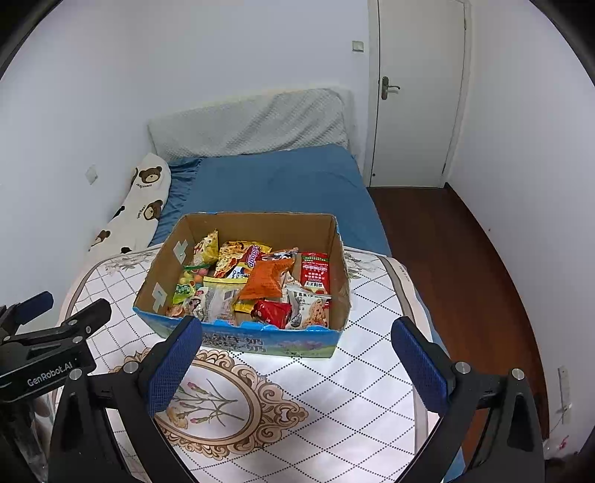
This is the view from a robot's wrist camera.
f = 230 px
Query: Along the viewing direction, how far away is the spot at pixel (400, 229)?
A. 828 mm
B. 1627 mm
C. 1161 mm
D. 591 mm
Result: B.
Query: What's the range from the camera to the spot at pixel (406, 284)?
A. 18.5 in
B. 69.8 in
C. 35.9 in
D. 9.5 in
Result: A.
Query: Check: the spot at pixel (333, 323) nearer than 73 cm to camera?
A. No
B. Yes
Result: B.
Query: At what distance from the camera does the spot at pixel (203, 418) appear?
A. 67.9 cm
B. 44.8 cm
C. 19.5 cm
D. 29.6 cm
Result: D.
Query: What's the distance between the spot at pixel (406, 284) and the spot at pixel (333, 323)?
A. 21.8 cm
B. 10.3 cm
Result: A.
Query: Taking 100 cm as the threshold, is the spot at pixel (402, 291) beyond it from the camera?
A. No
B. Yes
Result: A.
